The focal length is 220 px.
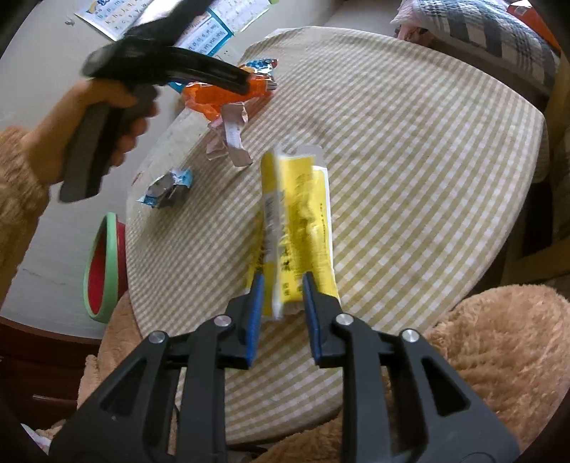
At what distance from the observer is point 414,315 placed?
112 millimetres

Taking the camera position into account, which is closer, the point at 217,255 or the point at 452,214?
the point at 452,214

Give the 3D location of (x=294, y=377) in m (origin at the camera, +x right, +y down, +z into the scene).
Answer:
(0.008, 0.115, 0.135)

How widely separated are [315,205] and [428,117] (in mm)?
137

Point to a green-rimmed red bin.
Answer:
(103,264)

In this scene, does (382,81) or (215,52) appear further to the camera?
(215,52)

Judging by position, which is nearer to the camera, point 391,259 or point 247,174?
point 391,259

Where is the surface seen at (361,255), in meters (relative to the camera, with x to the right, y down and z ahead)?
(0.054, 0.022, 0.146)

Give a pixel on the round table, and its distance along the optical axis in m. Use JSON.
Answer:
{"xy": [428, 150], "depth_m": 0.141}

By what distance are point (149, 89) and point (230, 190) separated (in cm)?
13.6

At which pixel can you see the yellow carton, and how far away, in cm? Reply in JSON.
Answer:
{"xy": [299, 221], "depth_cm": 13.3}

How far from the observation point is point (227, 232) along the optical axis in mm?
214

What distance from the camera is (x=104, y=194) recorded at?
20.85 inches

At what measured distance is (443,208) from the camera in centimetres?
12.4

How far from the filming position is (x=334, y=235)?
16.1 cm

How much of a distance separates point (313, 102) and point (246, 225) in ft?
0.50

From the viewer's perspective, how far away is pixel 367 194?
0.519 feet

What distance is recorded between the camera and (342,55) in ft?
0.74

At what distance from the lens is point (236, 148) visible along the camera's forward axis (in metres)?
0.21

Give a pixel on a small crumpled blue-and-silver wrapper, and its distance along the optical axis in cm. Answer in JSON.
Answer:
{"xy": [167, 187], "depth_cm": 25.1}

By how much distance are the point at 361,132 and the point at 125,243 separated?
1.339ft
